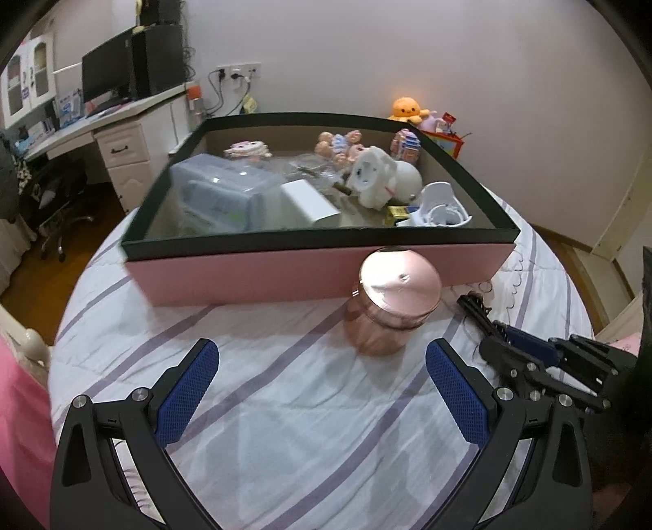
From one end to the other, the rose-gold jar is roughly 0.064 meters.
